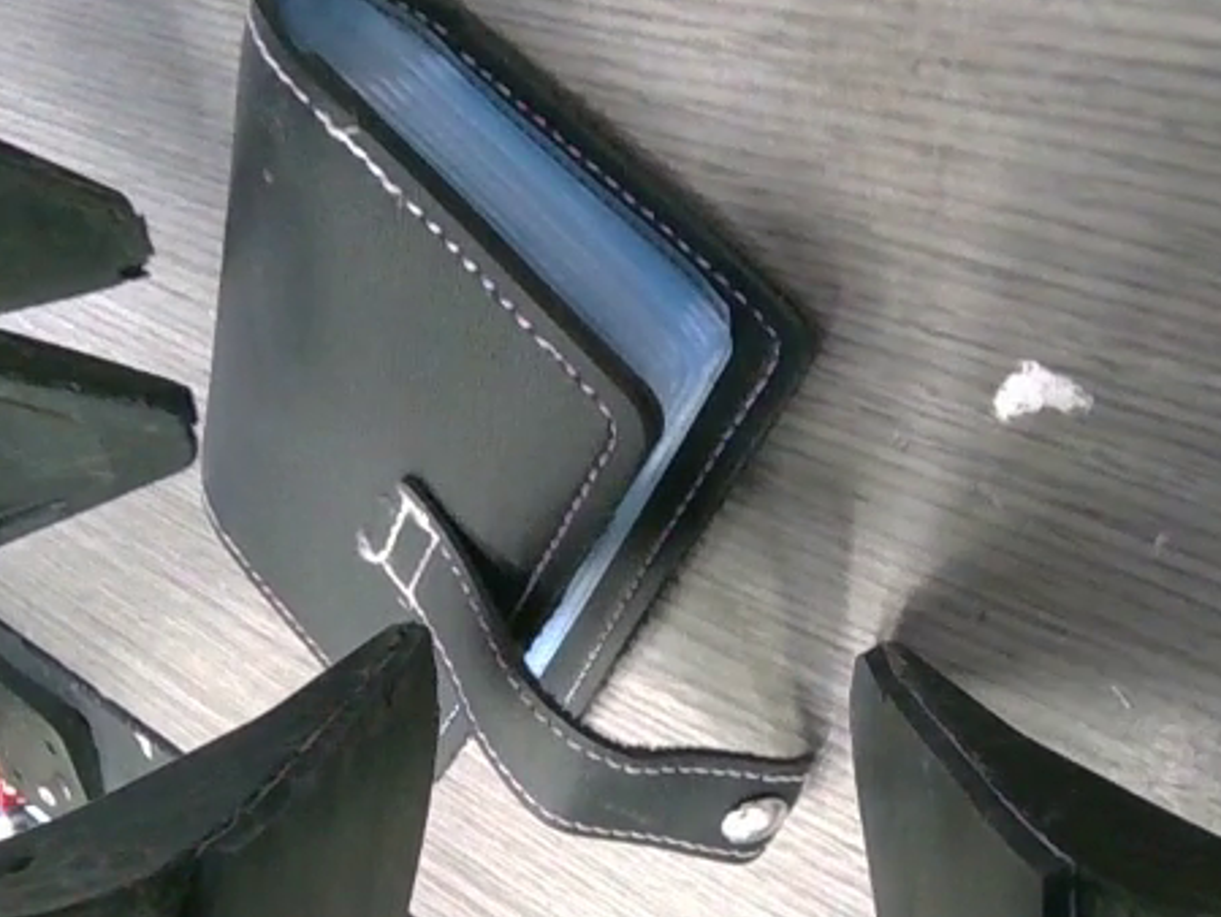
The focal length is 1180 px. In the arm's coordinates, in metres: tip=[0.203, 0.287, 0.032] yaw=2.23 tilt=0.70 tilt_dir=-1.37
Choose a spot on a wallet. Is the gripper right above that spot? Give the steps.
Wallet: at (511, 354)
Spot straight below the gripper: (728, 587)
Offset right in the image ≈ -0.012 m
Offset up in the image ≈ 0.041 m
Image right, in the arm's axes = (cos(yaw), sin(yaw)) = (cos(2.23), sin(2.23)) = (-0.612, 0.790)
Image up, in the arm's axes = (-sin(yaw), cos(yaw)) = (-0.790, -0.612)
Move = offset right × image right + offset up × image up = -0.012 × (-0.612, 0.790) + 0.041 × (-0.790, -0.612) = (-0.025, -0.035) m
New position = tip + move = (0.203, 0.287) + (-0.025, -0.035) = (0.178, 0.252) m
Distance to move = √((-0.025)² + (-0.035)²) = 0.043 m
Lined up (within 0.02 m)? 0.043 ≥ 0.02, so no
